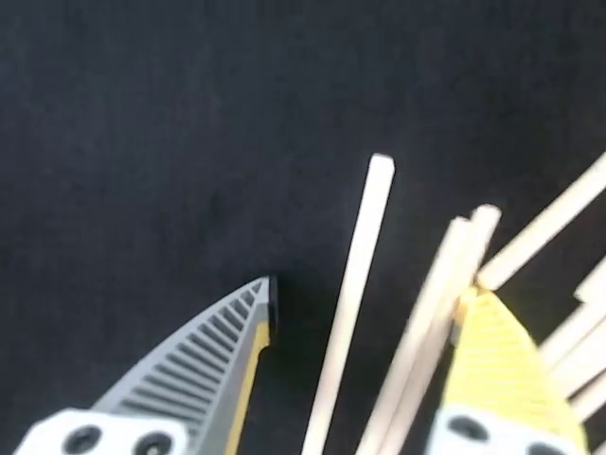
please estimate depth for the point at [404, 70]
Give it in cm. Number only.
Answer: 11.1
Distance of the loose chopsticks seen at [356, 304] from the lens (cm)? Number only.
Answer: 13.4
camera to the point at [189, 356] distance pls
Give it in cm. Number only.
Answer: 9.5
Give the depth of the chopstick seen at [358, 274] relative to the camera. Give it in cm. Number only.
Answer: 13.1
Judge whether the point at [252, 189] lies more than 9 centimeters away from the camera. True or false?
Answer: True.
